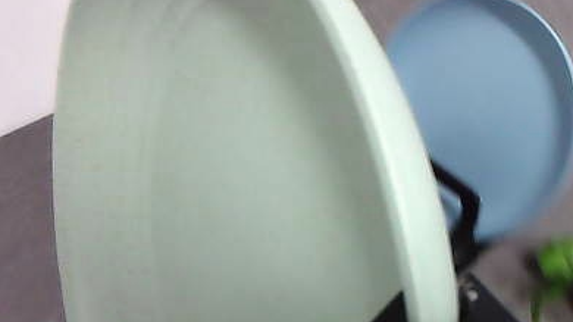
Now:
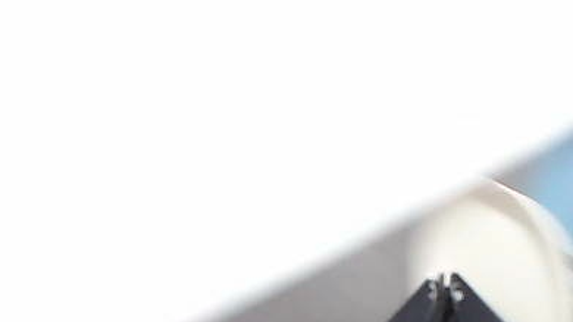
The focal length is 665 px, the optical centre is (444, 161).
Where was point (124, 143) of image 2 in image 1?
out of view
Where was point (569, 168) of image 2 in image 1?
[431, 35]
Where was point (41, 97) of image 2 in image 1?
out of view
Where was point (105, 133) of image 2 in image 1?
out of view
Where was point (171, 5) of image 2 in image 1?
out of view
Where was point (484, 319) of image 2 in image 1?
on the gripper
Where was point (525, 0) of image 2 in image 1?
out of view
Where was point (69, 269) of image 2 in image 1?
out of view
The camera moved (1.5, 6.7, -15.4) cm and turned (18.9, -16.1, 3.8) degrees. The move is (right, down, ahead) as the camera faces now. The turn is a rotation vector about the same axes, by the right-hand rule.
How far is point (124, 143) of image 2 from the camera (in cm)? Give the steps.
In image 1: out of view, so can't triangulate
Depth ≈ 71.2 cm
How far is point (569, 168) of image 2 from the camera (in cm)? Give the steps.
In image 1: (431, 35)
Lens distortion: small
Without the rotation = (431, 35) rotated by (-18.9, 16.1, -3.8) degrees = (622, 252)
Shift in y = 252 - 168 = 84 px
Pixels from centre = 252 - 161 = 91 px
Depth = (focal length · move down - pixels from centre · move ahead) / shift = (665 · 6.7 - 91 · (-15.4)) / 84 = (4455.5 - (-1401.4)) / 84 = 5856.9 / 84 = 69.7 cm
